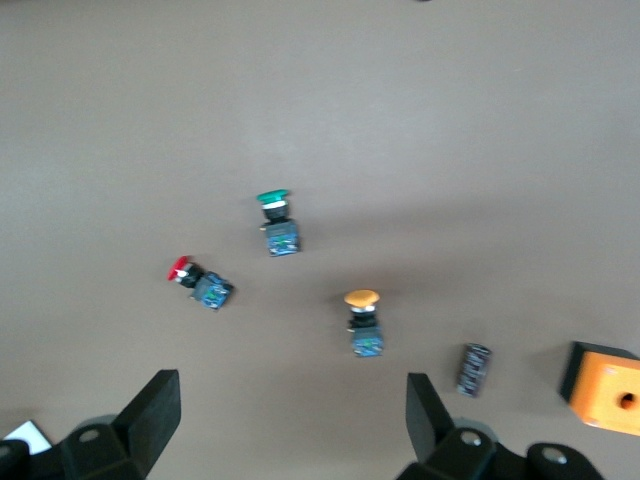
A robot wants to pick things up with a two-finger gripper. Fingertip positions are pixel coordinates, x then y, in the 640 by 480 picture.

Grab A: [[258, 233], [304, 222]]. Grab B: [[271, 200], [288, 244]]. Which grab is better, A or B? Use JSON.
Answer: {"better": "A", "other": "too_narrow"}

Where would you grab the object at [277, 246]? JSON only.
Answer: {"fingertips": [[257, 227], [302, 217]]}

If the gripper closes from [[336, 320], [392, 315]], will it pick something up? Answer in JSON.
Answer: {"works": true}

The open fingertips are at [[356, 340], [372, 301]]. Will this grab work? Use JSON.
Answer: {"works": false, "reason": "too_narrow"}

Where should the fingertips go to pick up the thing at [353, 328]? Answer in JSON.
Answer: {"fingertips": [[342, 323], [386, 319]]}

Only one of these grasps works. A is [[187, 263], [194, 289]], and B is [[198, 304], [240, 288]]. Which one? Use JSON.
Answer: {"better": "B", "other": "too_narrow"}

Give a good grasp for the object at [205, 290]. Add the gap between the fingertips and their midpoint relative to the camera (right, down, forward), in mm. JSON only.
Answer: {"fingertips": [[208, 314], [219, 262]], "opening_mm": 74, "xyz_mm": [-144, 63, 512]}

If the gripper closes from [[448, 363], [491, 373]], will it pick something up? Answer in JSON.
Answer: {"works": true}

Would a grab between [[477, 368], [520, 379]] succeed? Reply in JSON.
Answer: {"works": false, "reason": "finger_hits_object"}

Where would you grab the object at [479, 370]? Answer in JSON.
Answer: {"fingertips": [[453, 362], [488, 371]]}

